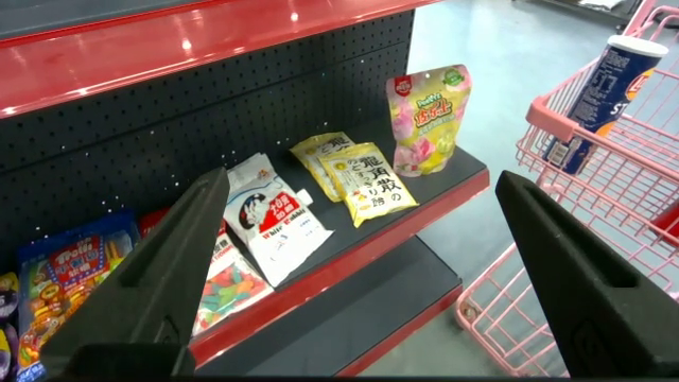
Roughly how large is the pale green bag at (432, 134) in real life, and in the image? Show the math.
Real size ~ 20.2 cm
Edges: (427, 70), (436, 171)
Apparent size = sqrt((436 - 427)**2 + (171 - 70)**2) = 101 px
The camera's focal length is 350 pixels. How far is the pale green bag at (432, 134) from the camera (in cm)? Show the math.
Distance = focal length * real size / apparent size = 350 * 20.2 / 101 = 70.0 cm
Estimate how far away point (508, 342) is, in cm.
93.6
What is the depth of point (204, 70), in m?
0.585
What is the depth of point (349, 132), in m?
0.828
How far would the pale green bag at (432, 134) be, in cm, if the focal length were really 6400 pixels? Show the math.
Distance = focal length * real size / apparent size = 6400 * 20.2 / 101 = 1280.0 cm
